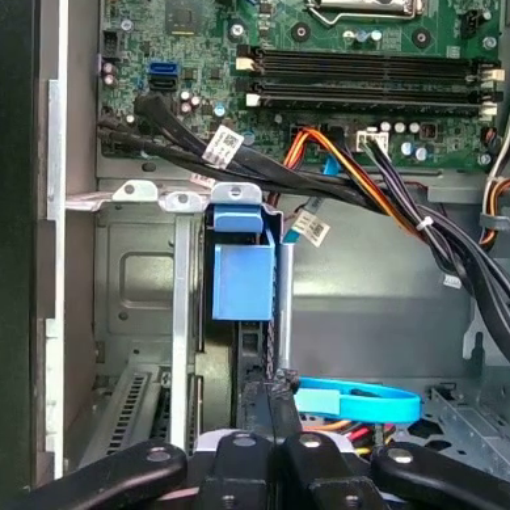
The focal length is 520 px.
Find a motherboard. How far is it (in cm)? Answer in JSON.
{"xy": [275, 5], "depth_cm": 31.5}
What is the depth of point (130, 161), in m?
0.32
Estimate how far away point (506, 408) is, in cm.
30.9
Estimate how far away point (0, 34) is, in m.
0.16
